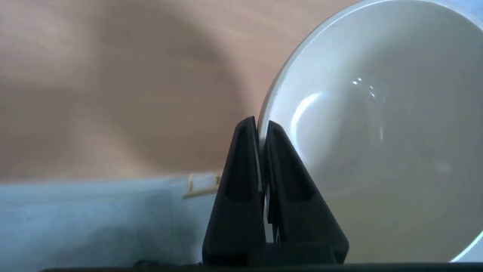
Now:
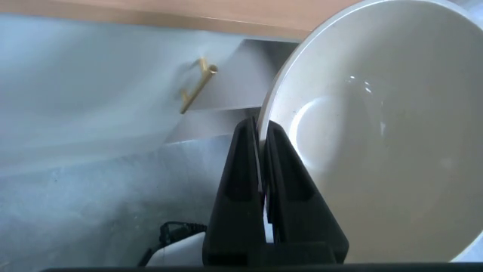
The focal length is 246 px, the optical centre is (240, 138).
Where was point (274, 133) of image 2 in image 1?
on the gripper
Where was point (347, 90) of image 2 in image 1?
moved
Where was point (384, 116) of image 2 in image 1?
moved
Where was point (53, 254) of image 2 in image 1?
out of view
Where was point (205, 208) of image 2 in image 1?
[180, 260]
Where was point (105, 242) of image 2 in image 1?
out of view
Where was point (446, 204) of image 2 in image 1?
out of view
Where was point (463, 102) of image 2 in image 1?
out of view
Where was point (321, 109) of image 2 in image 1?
moved
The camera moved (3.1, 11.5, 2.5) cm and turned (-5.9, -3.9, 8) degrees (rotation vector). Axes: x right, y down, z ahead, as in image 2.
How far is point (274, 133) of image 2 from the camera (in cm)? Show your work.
In image 1: it moves with the camera, so can't triangulate
Estimated depth ~ 10.1 cm
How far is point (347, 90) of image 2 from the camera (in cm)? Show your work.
In image 1: it moved, so can't triangulate
Estimated depth ~ 15.5 cm
